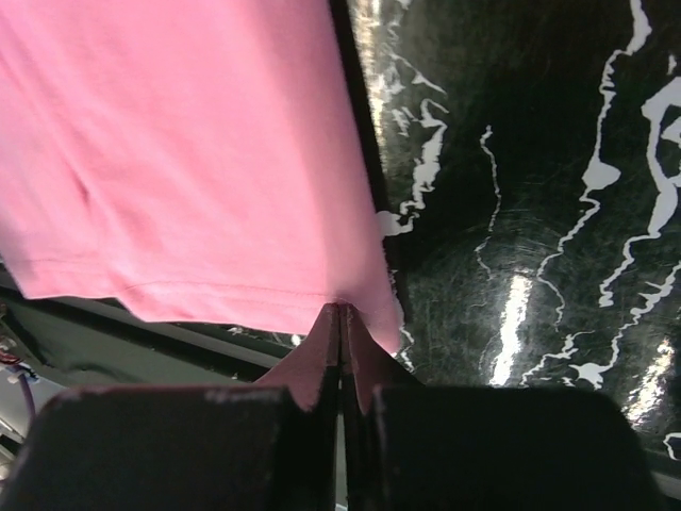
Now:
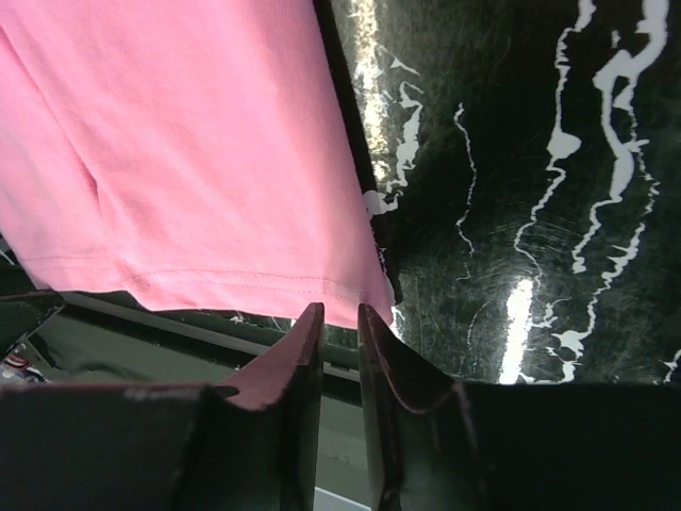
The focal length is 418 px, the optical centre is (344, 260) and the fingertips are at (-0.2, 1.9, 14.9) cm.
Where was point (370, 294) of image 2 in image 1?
[378, 315]
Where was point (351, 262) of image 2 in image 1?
[360, 282]
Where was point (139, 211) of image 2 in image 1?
[134, 221]
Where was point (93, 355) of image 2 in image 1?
[85, 355]
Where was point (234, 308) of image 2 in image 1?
[234, 322]
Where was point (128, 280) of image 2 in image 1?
[121, 291]
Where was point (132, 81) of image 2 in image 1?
[125, 85]
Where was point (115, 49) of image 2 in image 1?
[106, 50]
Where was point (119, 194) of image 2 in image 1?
[112, 203]
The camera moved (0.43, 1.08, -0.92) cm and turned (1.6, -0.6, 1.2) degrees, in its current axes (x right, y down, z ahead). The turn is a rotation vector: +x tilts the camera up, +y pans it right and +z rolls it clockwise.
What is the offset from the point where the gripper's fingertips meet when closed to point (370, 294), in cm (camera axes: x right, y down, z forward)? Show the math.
In image 1: (378, 315)
Lens distortion: small
Without the rotation = (378, 315) rotated by (-1.6, 0.6, -1.2) degrees = (384, 326)
Disparity in y = 326 - 294 = 32 px
Pixels from centre = 326 - 260 = 66 px
Depth = (focal length · move down - pixels from centre · move ahead) / disparity = (418 · 1.08 - 66 · (-0.92)) / 32 = (451.44 - (-60.72)) / 32 = 512.16 / 32 = 16.0 cm
Right of the camera = (x - centre x) · depth / focal length = (370 - 344) · 16.0 / 418 = 1.0 cm
Down from the camera = (y - centre y) · depth / focal length = (294 - 260) · 16.0 / 418 = 1.3 cm
From the fingertips = (right, down, depth) - fingertips = (1.0, 1.3, 16.0) - (-0.2, 1.9, 14.9) = (1.2, -0.6, 1.1) cm
Would the fingertips close on that exact spot? maybe
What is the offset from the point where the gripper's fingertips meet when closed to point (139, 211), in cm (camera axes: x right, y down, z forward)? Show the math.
In image 1: (134, 221)
Lens distortion: small
Without the rotation = (134, 221) rotated by (-1.6, 0.6, -1.2) degrees = (139, 237)
Disparity in y = 237 - 211 = 26 px
Pixels from centre = 237 - 260 = -23 px
Depth = (focal length · move down - pixels from centre · move ahead) / disparity = (418 · 1.08 - (-23) · (-0.92)) / 26 = (451.44 - 21.16) / 26 = 430.28 / 26 = 16.5 cm
Right of the camera = (x - centre x) · depth / focal length = (139 - 344) · 16.5 / 418 = -8.1 cm
Down from the camera = (y - centre y) · depth / focal length = (211 - 260) · 16.5 / 418 = -1.9 cm
From the fingertips = (right, down, depth) - fingertips = (-8.1, -1.9, 16.5) - (-0.2, 1.9, 14.9) = (-7.9, -3.8, 1.6) cm
Would the fingertips close on that exact spot? no
